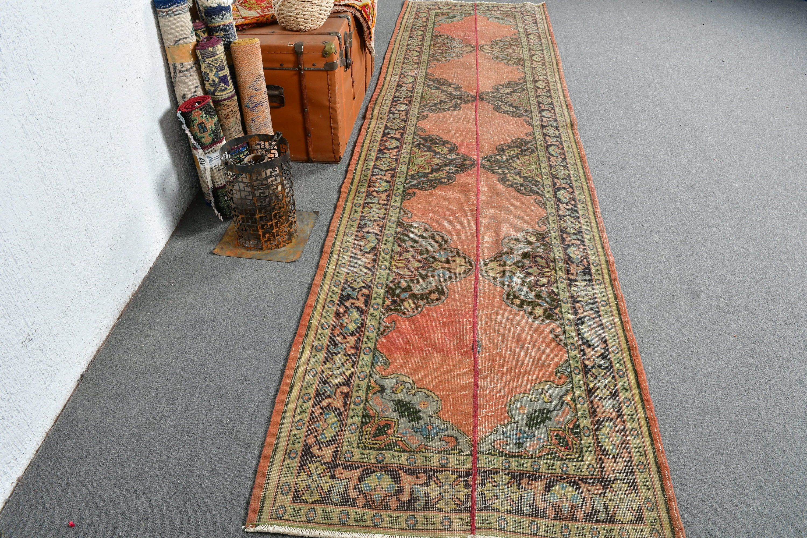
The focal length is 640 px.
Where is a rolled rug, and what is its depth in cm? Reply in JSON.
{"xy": [206, 148], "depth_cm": 219.8}
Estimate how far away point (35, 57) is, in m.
1.622
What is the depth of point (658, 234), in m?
2.331
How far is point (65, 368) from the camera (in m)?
1.777
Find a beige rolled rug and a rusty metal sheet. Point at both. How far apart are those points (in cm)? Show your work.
Beige rolled rug: at (252, 85), depth ~ 230.4 cm
Rusty metal sheet: at (269, 255), depth ~ 220.1 cm
Offset in the image plane ~ 61.3 cm
Depth offset = 230.4 - 220.1 = 10.3 cm
Straight-line distance = sqrt(offset in the image plane**2 + depth offset**2) = sqrt(61.3**2 + 10.3**2) = 62.2 cm
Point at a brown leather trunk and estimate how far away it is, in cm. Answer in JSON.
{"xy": [315, 84], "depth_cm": 246.7}
